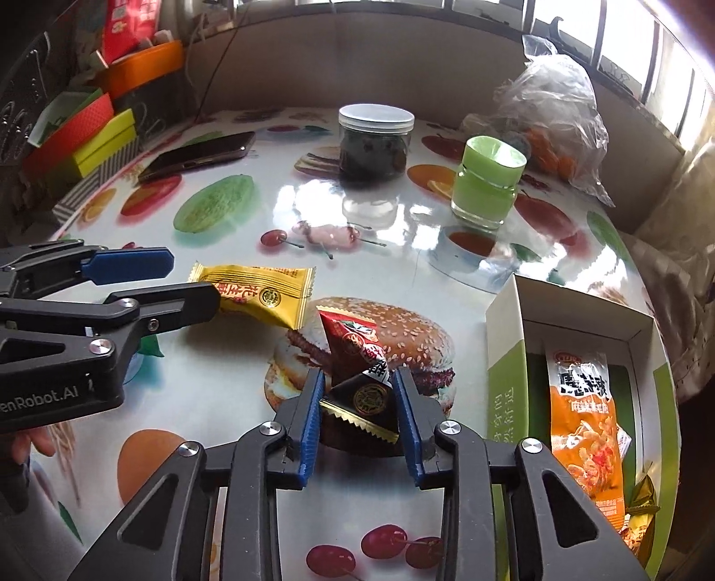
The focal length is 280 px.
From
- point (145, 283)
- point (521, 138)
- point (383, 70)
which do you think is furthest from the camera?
point (383, 70)

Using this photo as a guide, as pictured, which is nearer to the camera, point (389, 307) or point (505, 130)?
point (389, 307)

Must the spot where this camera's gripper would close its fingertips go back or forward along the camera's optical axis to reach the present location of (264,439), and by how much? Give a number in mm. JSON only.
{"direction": "back", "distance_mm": 57}

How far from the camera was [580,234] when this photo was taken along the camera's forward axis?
0.709 ft

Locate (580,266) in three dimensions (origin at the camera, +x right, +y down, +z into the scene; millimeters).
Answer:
(204, -34, 187)

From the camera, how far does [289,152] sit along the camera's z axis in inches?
10.72

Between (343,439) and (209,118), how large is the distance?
23.19 inches

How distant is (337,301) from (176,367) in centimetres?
10.1

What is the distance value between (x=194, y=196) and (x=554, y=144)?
0.440m

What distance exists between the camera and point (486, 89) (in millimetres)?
315

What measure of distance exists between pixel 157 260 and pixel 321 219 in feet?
0.395

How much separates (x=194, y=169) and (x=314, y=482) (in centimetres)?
33.6

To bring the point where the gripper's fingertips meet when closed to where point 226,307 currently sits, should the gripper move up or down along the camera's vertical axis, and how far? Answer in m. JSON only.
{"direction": "up", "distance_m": 0.035}

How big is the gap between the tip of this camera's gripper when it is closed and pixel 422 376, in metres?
0.032

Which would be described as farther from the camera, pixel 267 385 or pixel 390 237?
pixel 390 237

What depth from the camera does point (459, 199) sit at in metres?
0.200

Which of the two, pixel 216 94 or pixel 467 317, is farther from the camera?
pixel 216 94

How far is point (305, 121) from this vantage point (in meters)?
0.343

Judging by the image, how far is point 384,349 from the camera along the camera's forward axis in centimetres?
14.1

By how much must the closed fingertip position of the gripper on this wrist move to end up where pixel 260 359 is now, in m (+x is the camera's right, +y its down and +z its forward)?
(-0.051, -0.008, 0.005)

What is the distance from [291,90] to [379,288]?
474 millimetres

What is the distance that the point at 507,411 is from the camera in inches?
3.87

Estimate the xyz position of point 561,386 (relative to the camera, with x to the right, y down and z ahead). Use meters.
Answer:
(0.110, 0.044, 0.112)

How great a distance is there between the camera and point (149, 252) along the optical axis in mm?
122

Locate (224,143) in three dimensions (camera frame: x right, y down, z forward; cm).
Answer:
(-16.8, -20.4, 27.6)

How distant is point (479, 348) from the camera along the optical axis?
5.55 inches

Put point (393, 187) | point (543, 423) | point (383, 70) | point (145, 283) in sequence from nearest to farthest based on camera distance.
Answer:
1. point (543, 423)
2. point (145, 283)
3. point (393, 187)
4. point (383, 70)
